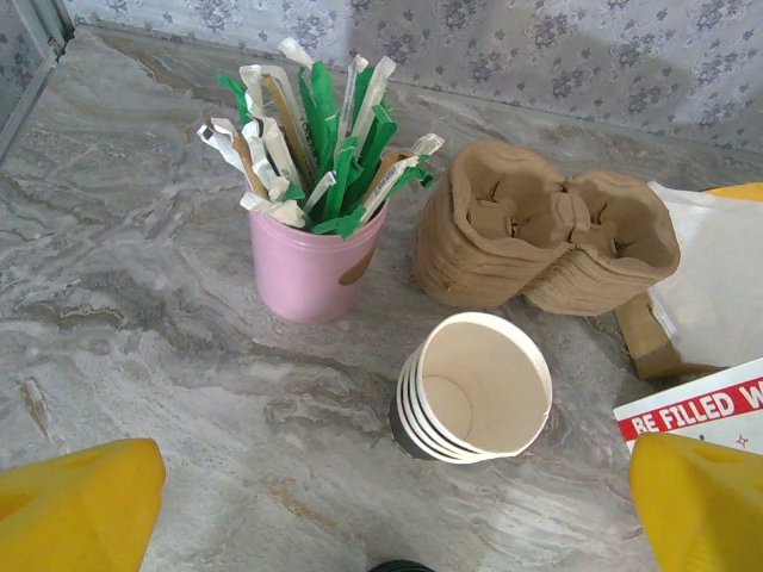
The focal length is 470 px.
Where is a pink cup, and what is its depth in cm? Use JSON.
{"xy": [308, 273], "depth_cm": 36.0}
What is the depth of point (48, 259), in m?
0.43
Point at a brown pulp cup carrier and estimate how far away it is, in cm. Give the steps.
Pixel: (507, 229)
Edge pixels: (542, 308), (552, 166)
Span in pixels = √((552 − 542)² + (308 − 166)²) = 142 px
Real span ≈ 13.5 cm
Distance from the camera = focal length × real span / span in pixels = 470 × 13.5 / 142 = 44.7 cm
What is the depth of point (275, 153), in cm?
24.0
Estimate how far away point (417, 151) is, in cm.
29.8
